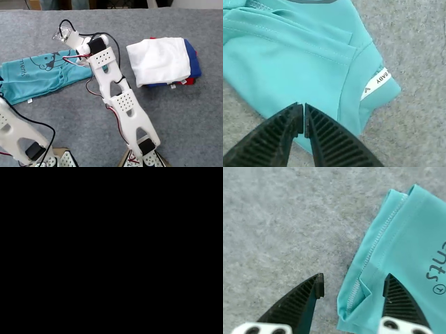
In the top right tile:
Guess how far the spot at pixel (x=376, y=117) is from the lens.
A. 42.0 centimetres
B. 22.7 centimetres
B

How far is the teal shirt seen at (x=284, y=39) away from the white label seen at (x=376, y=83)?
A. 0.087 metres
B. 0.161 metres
A

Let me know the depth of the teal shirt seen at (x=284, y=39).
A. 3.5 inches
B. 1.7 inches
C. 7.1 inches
C

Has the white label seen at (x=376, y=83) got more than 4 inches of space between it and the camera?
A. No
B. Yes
B

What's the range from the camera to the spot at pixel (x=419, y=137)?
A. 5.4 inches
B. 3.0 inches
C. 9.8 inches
C

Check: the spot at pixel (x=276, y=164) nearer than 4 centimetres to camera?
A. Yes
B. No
B

